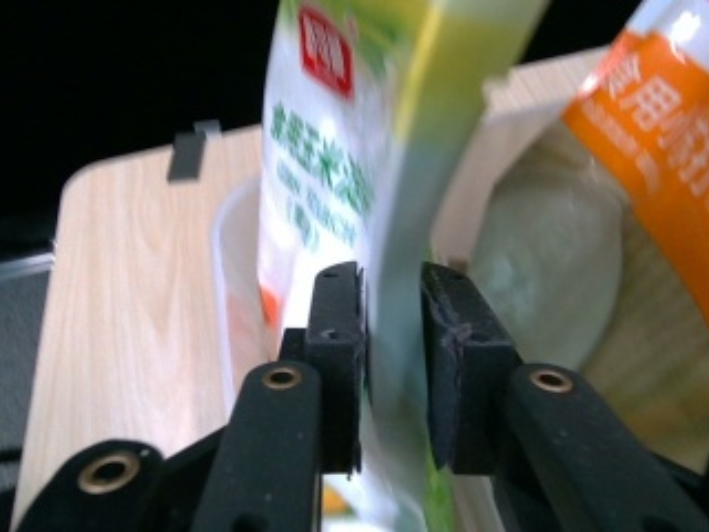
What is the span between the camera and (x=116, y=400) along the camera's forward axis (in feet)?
0.777

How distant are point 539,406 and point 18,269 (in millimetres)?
1312

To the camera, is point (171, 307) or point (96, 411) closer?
point (96, 411)

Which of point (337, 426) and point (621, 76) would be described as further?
point (621, 76)

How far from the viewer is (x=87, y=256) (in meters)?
0.288

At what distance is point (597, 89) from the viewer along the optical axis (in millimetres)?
163

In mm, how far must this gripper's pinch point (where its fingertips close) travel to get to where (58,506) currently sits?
75

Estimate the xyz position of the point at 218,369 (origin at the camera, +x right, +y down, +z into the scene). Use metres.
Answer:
(-0.069, 0.052, 0.242)

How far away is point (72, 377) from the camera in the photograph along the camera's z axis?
0.245m

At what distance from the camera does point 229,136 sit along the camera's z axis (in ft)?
1.110

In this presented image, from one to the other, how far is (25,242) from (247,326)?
119.4 centimetres

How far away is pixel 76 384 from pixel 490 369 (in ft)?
0.787

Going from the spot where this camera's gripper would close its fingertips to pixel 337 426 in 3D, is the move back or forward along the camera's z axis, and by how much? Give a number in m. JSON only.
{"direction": "back", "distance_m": 0.038}

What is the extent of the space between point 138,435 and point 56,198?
88.9 cm

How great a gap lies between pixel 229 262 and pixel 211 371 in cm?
9.4

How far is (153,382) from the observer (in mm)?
241

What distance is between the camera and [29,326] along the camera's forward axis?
3.326ft

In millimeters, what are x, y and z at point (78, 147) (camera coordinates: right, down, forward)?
(-491, -211, 839)

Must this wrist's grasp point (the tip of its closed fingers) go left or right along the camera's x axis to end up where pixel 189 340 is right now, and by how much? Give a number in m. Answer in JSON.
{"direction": "left", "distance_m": 0.093}

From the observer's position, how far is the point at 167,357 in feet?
0.813

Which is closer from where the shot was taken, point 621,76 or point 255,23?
point 621,76

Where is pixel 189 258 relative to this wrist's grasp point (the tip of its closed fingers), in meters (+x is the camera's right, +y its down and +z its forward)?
(-0.103, -0.011, 0.169)

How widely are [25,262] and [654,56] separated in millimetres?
1278

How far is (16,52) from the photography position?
0.676 meters

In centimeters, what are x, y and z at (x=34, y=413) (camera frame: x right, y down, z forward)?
(-16.0, 7.4, 23.4)

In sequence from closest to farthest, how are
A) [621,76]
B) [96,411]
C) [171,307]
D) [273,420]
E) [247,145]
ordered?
[273,420]
[621,76]
[96,411]
[171,307]
[247,145]

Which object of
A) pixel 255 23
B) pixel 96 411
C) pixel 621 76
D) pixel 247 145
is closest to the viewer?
pixel 621 76
